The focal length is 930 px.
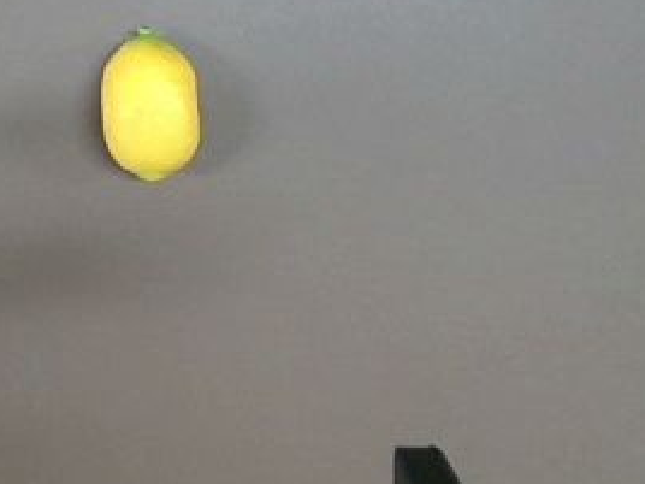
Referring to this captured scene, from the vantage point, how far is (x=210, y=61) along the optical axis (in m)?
0.588

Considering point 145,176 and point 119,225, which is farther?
point 119,225

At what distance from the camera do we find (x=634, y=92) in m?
0.627

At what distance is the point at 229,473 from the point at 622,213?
315mm

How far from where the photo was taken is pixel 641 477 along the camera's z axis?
0.698 m

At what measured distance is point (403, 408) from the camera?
2.178 feet

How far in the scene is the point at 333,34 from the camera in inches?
23.37

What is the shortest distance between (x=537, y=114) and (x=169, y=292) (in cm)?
26.7

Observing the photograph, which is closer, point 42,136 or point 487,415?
point 42,136

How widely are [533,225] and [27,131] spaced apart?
0.338 m

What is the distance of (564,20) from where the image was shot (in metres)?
0.609

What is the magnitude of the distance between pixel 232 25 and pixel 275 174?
0.333 ft

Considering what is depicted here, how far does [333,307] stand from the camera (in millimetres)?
640

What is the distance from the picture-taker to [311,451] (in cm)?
66.4

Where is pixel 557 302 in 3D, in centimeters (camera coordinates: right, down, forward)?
(15.3, 3.8, 65.8)

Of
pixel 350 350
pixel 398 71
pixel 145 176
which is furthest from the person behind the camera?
pixel 350 350

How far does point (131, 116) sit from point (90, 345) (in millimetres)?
175

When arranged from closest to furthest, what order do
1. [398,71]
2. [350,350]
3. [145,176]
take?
1. [145,176]
2. [398,71]
3. [350,350]

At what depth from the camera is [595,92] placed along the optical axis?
624mm

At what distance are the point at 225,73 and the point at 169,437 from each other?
25.1cm

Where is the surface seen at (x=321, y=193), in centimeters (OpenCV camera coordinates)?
(-0.2, -3.2, 62.0)

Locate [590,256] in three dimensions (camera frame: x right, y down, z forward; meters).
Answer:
(0.175, 0.007, 0.653)
